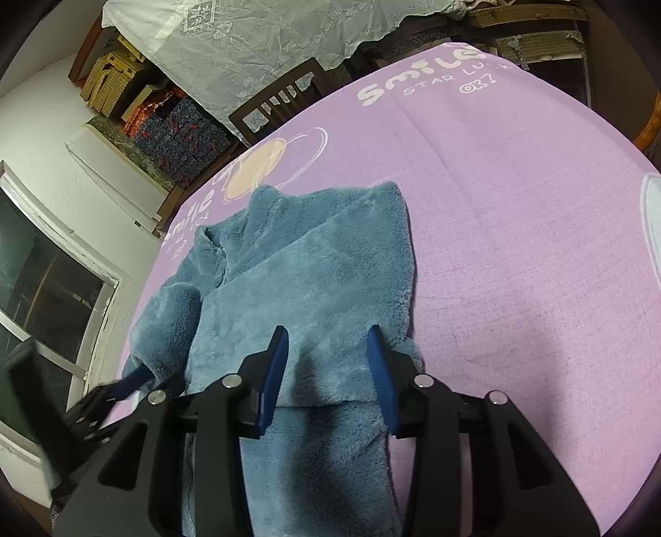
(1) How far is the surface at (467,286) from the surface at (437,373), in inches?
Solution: 2.1 inches.
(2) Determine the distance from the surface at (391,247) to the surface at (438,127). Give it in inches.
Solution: 6.8 inches.
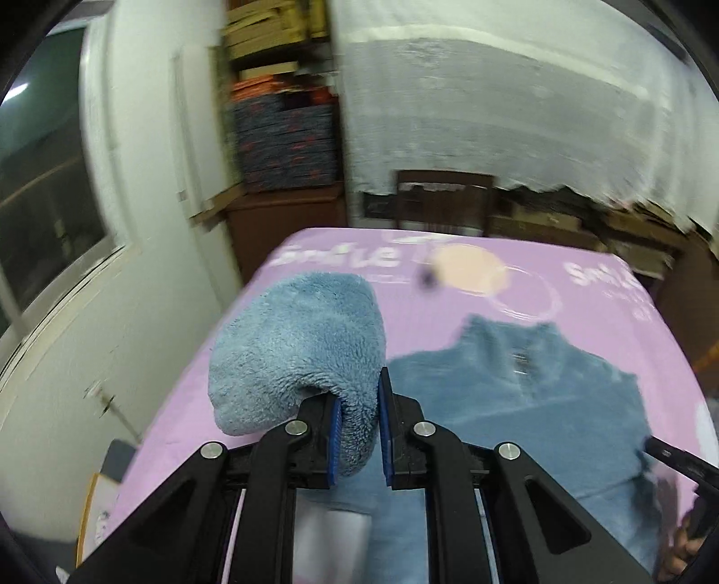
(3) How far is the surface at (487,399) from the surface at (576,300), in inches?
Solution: 12.7 inches.
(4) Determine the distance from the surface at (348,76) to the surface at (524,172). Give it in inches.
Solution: 30.4 inches.
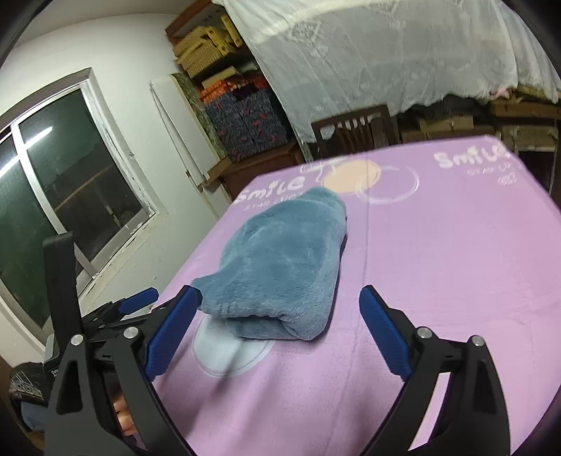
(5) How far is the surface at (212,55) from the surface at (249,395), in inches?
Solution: 64.8 inches.
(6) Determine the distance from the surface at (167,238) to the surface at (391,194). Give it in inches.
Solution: 47.8 inches.
